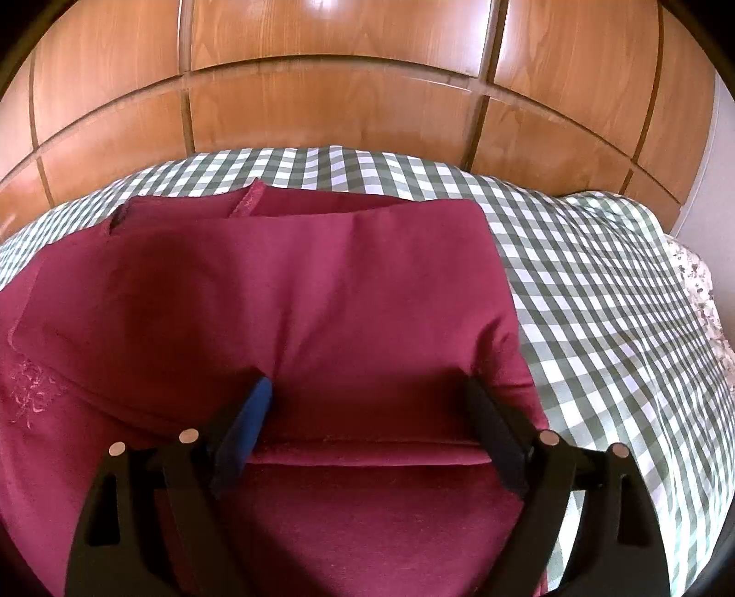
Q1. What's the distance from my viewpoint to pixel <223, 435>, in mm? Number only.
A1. 70

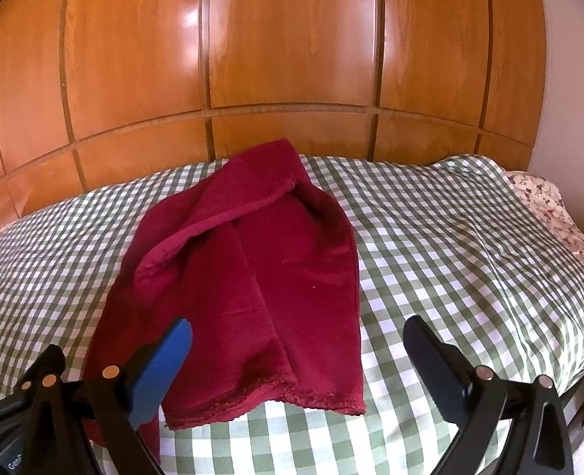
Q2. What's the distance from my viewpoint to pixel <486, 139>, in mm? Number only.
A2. 593

